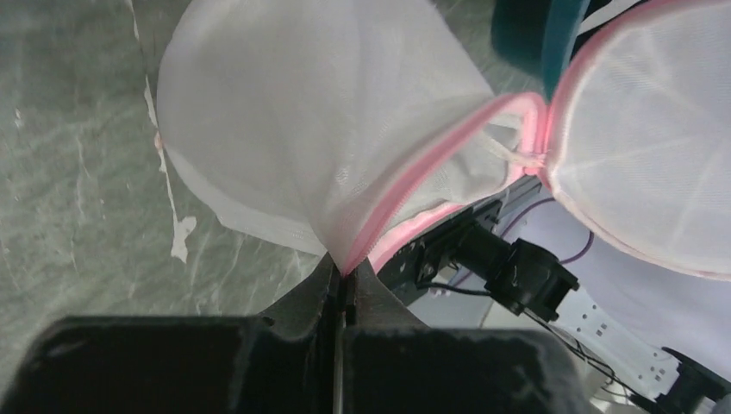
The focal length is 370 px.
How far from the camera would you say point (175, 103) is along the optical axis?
17.2 centimetres

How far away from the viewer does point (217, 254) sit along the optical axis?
0.251 meters

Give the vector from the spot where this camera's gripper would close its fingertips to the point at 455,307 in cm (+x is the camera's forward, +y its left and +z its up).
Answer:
(55.4, -17.8, -16.8)

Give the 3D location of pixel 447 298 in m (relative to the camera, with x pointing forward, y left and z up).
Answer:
(0.645, -0.144, -0.155)

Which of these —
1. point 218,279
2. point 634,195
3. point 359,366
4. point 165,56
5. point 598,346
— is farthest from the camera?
point 598,346

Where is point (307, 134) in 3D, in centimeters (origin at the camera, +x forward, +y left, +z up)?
(14.3, 2.2, 2.9)

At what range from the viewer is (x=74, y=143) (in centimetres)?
16.4

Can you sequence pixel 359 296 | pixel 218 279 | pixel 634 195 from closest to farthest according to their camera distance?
pixel 359 296, pixel 634 195, pixel 218 279

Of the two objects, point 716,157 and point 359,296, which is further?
point 716,157

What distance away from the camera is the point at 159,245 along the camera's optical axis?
0.217 m

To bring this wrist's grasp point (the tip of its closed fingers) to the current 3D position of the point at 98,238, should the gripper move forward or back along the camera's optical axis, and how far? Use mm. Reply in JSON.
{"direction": "forward", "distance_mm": 41}

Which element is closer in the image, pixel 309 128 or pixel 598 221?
pixel 309 128

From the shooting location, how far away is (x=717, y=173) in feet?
0.566

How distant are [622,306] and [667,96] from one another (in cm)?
64.5

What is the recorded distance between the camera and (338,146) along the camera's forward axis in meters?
0.139

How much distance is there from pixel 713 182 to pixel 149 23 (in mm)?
269

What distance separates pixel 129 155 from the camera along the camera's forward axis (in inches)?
7.17

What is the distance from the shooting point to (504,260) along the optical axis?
479mm

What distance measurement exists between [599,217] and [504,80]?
26.7cm

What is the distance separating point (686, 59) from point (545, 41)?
5.72 inches

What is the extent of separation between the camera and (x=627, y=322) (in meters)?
0.673

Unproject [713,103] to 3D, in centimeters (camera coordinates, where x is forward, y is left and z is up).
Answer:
(16.4, -15.5, 4.7)

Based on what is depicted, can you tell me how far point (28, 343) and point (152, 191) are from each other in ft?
0.327

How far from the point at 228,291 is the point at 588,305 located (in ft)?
1.377

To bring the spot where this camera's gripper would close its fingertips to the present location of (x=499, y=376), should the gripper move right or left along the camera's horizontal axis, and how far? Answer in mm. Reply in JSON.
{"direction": "right", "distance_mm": 17}

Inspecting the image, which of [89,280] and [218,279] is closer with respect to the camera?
[89,280]

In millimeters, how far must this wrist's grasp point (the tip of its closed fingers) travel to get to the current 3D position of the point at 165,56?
125
